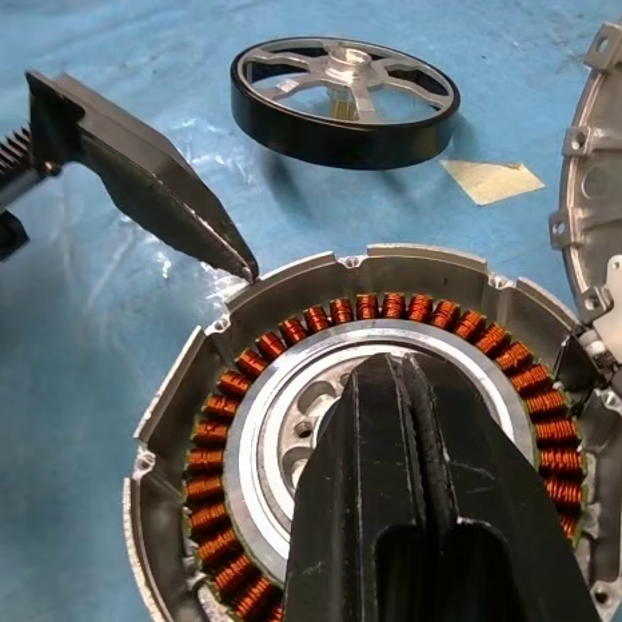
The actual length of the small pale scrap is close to twenty-nine millimetres.
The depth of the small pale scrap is one hundred eighty-five millimetres.
